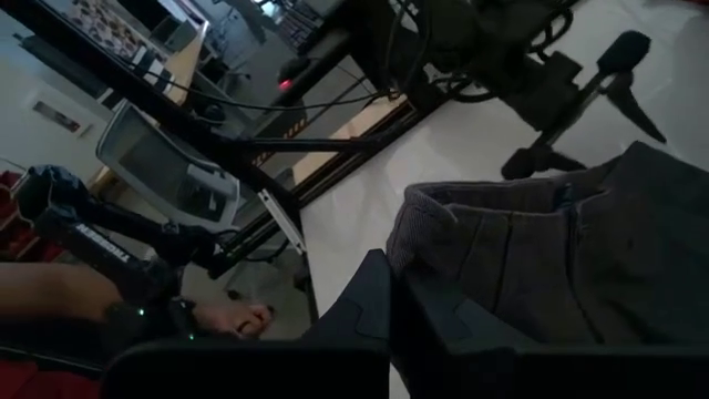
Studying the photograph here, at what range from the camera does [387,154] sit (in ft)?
2.406

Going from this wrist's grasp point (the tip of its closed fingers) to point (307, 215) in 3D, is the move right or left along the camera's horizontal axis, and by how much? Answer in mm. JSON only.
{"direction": "left", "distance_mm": 117}

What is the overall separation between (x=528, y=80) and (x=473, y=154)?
0.716 ft

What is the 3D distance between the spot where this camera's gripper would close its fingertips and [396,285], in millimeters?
23

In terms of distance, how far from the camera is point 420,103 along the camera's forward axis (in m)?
0.719

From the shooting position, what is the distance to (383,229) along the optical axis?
0.622m

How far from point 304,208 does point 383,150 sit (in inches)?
8.64

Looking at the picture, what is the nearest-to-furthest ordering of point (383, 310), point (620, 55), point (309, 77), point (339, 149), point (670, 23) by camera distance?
point (383, 310) < point (620, 55) < point (670, 23) < point (339, 149) < point (309, 77)

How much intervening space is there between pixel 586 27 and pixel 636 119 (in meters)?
0.334

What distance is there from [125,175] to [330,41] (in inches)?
38.28

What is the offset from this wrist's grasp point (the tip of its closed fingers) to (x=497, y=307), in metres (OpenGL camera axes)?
(0.038, -0.018, -0.015)

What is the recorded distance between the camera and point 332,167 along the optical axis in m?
0.804

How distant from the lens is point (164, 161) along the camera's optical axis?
1610 mm

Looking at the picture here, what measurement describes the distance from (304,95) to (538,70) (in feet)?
2.832

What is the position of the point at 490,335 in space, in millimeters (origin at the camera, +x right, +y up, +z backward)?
(22, -22, -59)

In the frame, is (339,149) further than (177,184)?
No

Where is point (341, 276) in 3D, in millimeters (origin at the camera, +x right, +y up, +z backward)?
(-26, -129, -620)

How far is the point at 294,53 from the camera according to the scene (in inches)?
45.80

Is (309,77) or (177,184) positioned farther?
(177,184)

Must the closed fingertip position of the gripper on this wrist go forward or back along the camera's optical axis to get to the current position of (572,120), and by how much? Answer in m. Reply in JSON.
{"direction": "forward", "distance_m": 0.284}

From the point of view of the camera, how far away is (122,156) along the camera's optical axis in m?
1.433

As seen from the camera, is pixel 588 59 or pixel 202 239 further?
pixel 202 239

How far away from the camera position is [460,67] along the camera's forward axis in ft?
1.389

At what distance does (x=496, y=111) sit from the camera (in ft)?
2.034

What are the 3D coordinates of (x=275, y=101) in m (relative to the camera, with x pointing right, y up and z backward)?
(-0.254, 0.312, -1.118)

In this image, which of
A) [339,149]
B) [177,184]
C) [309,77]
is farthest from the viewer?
[177,184]

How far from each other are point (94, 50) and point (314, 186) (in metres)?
0.451
